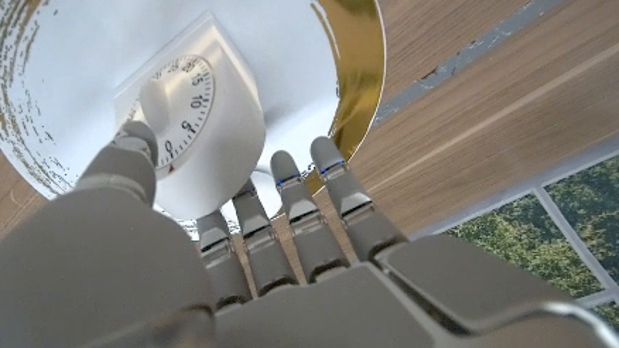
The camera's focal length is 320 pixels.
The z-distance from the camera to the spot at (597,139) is 44.9 cm.
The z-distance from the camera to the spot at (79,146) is 20.1 cm.
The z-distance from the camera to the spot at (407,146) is 33.6 cm.
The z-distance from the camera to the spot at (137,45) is 17.5 cm.
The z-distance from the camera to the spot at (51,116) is 18.0 cm.
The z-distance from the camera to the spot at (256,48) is 20.3 cm.
